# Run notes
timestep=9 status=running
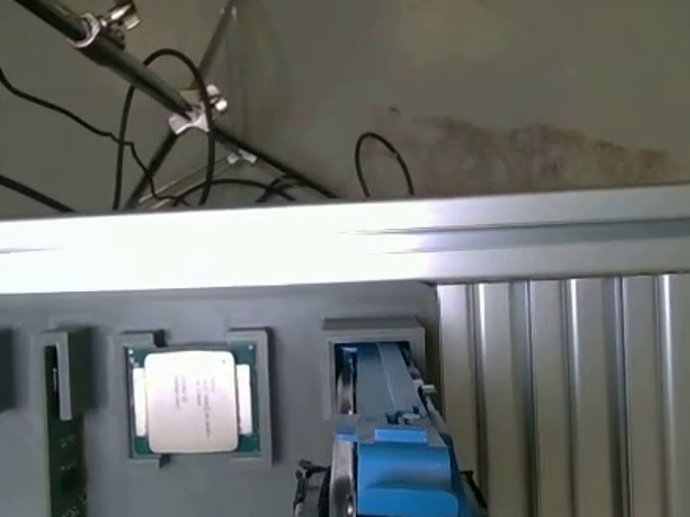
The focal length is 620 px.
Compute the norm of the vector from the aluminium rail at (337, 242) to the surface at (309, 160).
0.863 m
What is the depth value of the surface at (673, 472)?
0.267 m
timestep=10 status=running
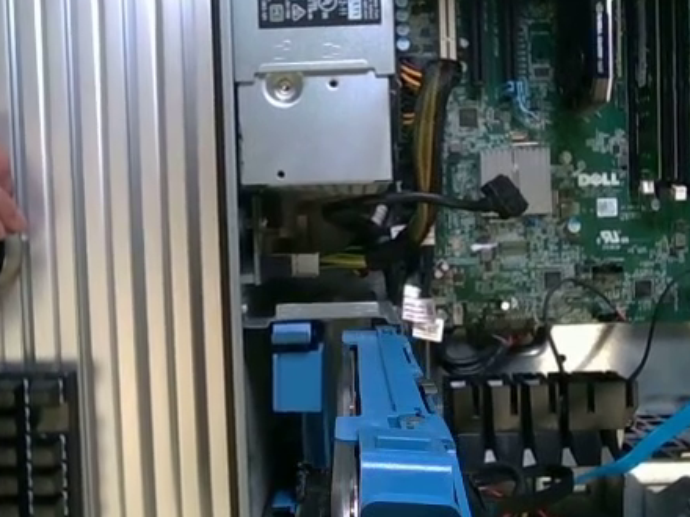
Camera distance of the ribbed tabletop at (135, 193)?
0.428 m
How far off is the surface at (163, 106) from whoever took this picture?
0.426 m
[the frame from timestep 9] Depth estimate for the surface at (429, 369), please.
0.267 m
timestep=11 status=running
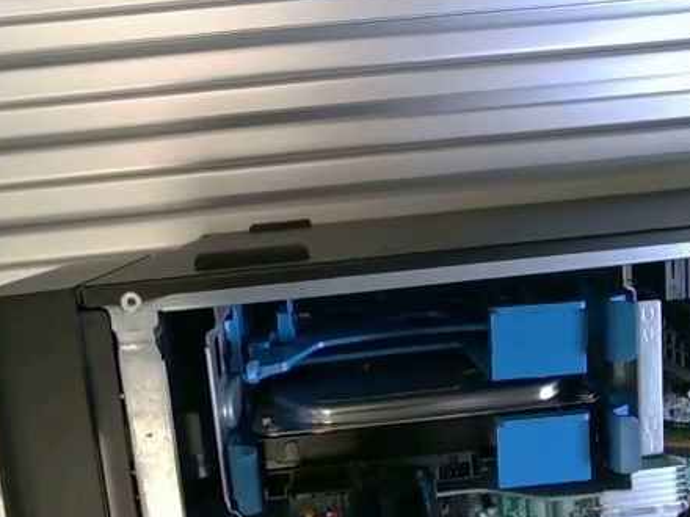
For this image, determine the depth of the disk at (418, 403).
0.177 m
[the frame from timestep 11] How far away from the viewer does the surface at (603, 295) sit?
0.167 m
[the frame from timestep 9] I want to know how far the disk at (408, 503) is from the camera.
0.108 m
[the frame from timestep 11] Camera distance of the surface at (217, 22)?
0.308 m
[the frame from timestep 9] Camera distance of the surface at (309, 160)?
1.112 m
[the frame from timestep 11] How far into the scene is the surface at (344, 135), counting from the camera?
0.318 m
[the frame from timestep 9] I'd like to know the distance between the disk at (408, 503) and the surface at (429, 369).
0.160 m
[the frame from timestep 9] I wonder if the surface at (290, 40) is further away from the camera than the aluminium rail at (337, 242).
yes
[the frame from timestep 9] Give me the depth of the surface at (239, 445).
0.253 m
